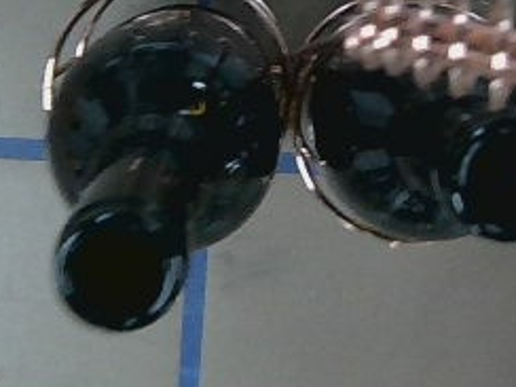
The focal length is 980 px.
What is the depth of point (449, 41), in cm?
13.2
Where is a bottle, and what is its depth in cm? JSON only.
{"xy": [168, 111], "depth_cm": 27.4}
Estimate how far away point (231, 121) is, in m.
0.28
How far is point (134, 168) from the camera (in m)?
0.22
